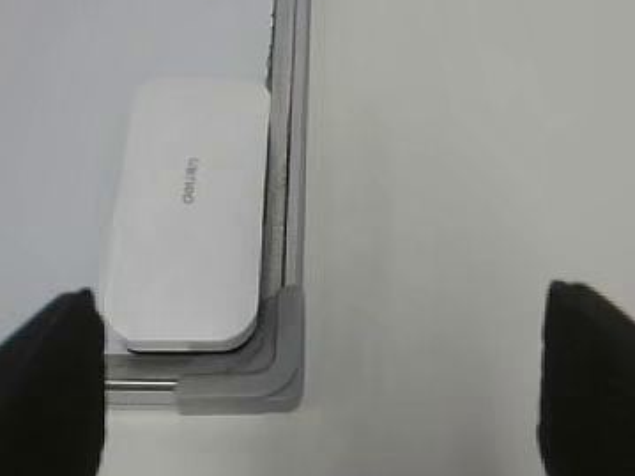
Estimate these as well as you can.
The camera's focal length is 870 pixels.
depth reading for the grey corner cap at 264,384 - 13 inches
